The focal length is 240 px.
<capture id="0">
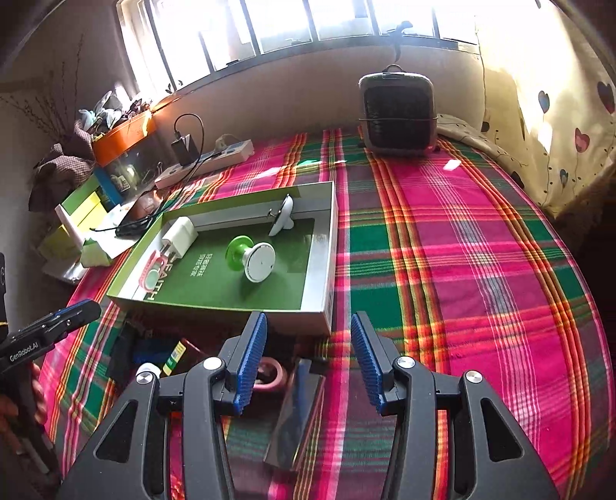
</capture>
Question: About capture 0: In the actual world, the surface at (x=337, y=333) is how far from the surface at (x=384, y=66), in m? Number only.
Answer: 0.535

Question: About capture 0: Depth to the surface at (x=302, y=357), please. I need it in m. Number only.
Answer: 0.152

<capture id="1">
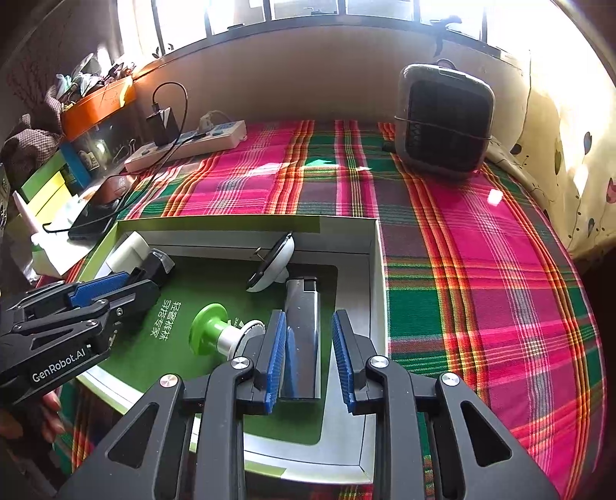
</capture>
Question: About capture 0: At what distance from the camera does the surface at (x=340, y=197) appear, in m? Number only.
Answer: 0.273

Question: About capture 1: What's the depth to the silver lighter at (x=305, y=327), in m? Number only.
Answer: 0.130

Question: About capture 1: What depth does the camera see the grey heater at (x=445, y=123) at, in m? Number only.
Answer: 0.195

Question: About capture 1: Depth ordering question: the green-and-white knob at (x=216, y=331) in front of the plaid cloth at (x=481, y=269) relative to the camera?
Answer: Yes.

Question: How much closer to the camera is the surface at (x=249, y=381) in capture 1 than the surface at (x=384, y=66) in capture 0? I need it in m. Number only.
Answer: 0.296

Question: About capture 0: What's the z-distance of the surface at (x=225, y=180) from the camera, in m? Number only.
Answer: 0.396

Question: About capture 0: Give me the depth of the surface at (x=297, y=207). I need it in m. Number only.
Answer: 0.255

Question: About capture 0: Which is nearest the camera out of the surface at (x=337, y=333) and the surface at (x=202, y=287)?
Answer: surface at (x=337, y=333)

